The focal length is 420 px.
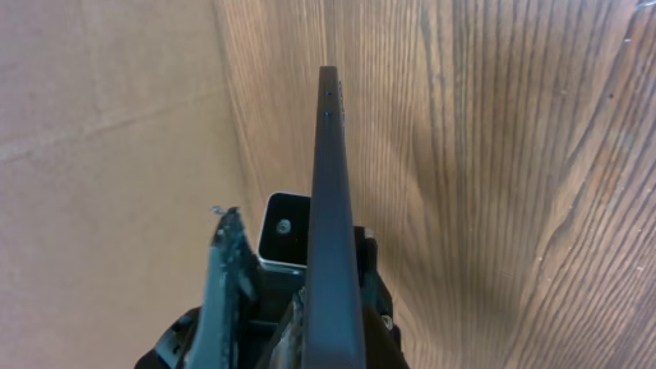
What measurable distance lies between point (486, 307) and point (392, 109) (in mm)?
202

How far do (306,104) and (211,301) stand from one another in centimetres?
30.3

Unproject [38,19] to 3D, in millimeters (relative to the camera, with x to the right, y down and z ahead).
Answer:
(-235, -135, 341)

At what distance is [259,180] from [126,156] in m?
0.16

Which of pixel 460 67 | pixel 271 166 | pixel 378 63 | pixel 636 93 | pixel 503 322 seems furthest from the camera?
pixel 271 166

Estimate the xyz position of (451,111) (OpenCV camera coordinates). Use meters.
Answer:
(0.095, -0.056, 0.313)

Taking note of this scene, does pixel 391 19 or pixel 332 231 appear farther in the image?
pixel 391 19

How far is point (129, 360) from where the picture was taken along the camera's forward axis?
0.54 meters

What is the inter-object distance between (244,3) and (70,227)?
0.924 ft

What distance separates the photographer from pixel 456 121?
0.31 m

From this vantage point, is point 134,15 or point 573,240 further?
point 134,15

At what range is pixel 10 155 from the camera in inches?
14.23

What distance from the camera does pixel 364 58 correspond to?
344 mm

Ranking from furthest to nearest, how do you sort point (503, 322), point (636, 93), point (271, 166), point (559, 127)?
point (271, 166)
point (503, 322)
point (559, 127)
point (636, 93)

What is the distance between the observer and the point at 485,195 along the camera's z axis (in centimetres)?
32.6

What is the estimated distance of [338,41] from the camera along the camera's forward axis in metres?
0.35

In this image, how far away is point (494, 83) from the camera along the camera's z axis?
0.919 ft

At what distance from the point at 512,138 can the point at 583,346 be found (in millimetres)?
185

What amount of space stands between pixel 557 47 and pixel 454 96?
0.254ft

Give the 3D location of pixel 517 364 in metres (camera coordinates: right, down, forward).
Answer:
(0.179, 0.169, 0.386)

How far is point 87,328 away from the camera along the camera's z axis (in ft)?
1.55

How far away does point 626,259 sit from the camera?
0.900 feet

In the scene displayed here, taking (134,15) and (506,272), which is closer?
(506,272)
